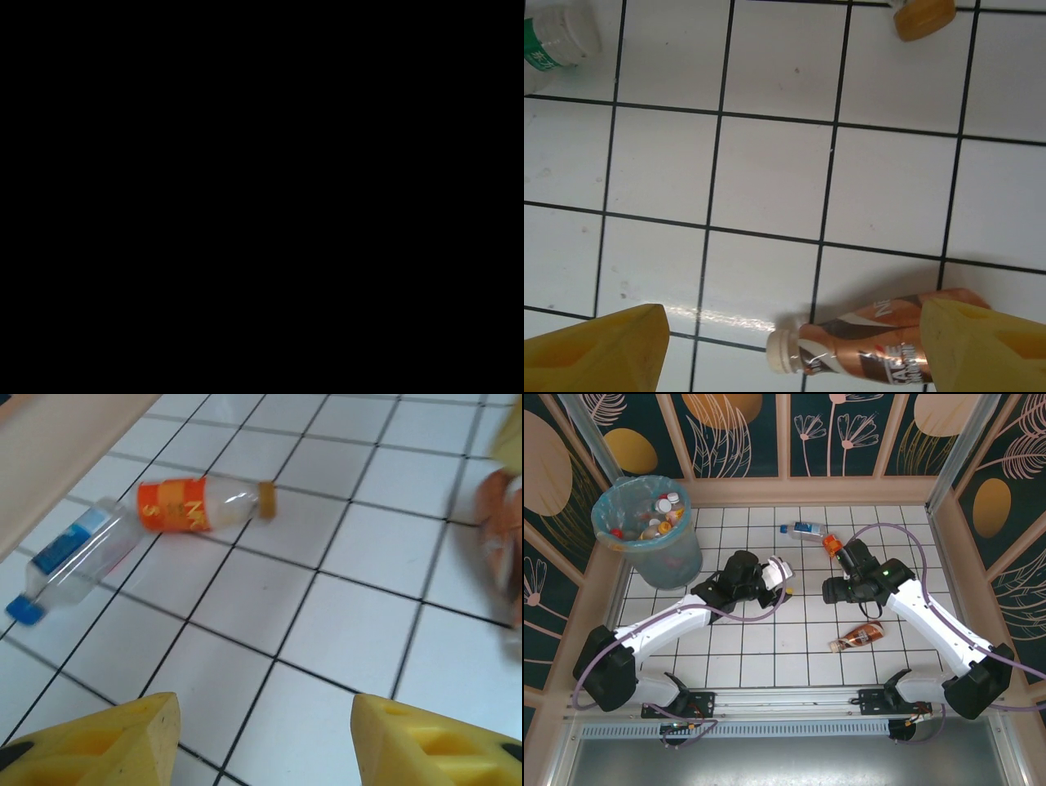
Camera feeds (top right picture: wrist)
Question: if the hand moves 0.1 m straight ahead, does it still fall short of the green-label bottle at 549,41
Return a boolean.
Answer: true

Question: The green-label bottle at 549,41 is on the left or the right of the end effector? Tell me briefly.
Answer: Left, I think.

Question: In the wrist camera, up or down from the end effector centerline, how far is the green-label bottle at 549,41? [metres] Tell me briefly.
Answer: A correction of 0.072 m up.

